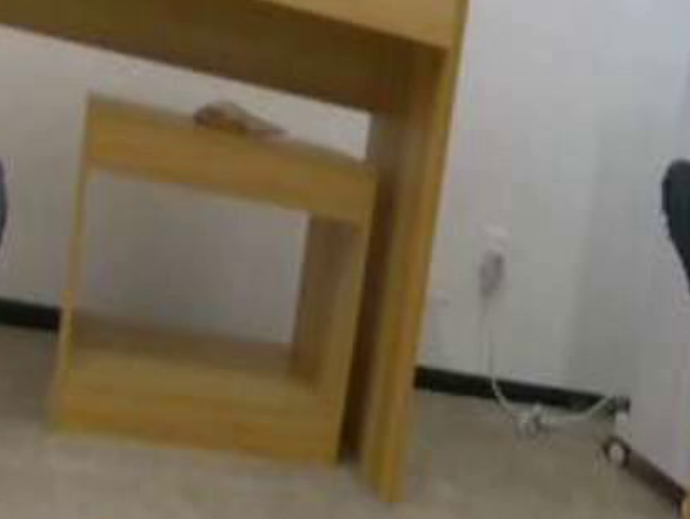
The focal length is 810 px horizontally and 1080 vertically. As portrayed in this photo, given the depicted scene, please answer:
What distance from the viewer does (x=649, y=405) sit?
204.1 centimetres

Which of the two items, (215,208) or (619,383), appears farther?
(619,383)

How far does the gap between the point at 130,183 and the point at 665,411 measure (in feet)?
4.429

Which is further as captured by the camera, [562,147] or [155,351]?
[562,147]

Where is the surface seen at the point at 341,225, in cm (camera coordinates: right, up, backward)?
(-1.2, 5.6, -171.3)

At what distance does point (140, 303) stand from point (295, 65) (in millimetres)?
627

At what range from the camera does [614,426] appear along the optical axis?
236.2cm

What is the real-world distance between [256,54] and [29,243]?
26.79 inches

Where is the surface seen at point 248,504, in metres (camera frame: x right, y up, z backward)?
(-0.174, -0.322, -1.425)

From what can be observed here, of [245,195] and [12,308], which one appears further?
[12,308]

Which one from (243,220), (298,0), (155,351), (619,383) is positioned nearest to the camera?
(298,0)

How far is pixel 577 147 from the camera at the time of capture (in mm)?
2321

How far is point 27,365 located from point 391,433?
2.625ft

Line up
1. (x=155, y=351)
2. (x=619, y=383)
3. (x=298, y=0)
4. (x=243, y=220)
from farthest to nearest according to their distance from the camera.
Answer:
(x=619, y=383), (x=243, y=220), (x=155, y=351), (x=298, y=0)

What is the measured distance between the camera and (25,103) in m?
1.861

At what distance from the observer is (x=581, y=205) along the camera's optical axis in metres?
2.349

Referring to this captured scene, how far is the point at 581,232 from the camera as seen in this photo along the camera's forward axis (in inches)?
92.94

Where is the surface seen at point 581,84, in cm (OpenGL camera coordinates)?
(65.4, 37.2, -229.8)

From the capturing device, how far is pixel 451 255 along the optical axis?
2241mm

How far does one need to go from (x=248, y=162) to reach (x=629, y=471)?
118.6 cm

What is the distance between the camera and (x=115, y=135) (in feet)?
4.713

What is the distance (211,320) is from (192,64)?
0.575 metres

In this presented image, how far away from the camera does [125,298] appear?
6.526 feet
